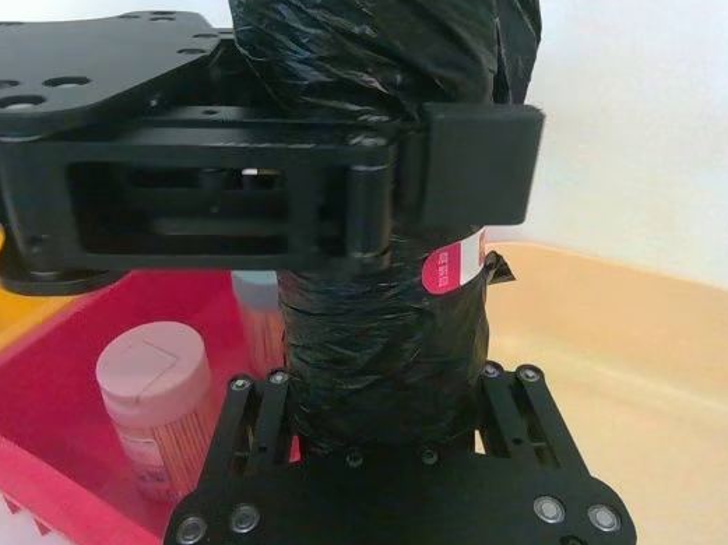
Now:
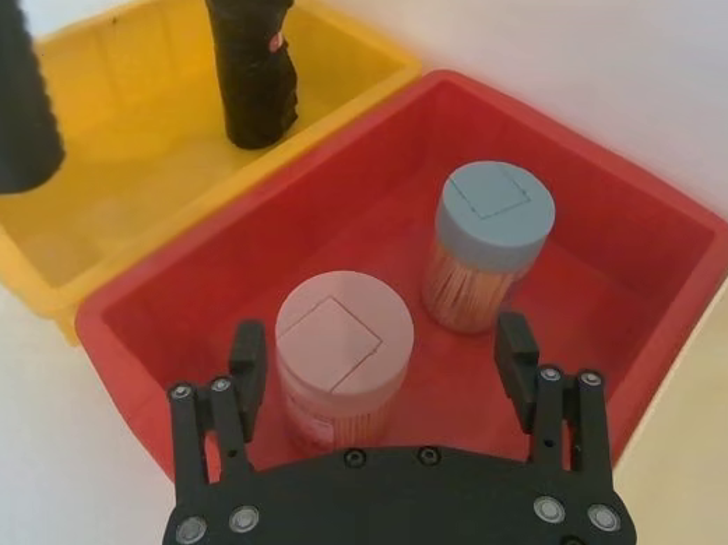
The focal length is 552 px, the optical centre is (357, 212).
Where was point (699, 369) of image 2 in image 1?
hidden
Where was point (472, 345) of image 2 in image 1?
hidden
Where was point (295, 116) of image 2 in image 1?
hidden
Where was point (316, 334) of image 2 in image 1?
[127, 364]
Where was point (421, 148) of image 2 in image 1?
hidden
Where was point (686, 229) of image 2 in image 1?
hidden
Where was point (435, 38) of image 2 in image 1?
hidden
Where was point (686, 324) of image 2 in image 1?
hidden
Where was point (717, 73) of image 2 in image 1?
hidden
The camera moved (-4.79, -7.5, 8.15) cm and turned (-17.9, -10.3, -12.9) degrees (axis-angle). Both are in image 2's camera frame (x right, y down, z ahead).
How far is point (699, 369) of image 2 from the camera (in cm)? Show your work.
In image 1: hidden, so can't triangulate
Depth ≈ 27.6 cm
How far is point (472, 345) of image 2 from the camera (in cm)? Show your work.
In image 1: hidden, so can't triangulate
Depth ≈ 28.2 cm
